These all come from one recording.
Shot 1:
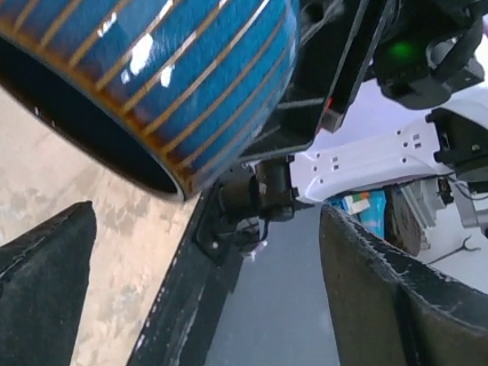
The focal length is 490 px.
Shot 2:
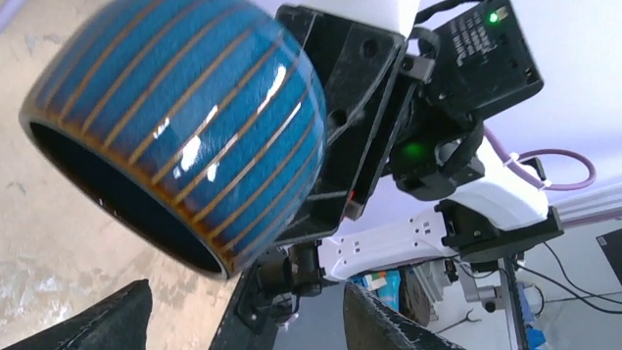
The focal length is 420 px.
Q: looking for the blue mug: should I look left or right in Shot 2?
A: left
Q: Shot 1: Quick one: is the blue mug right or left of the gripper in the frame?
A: left
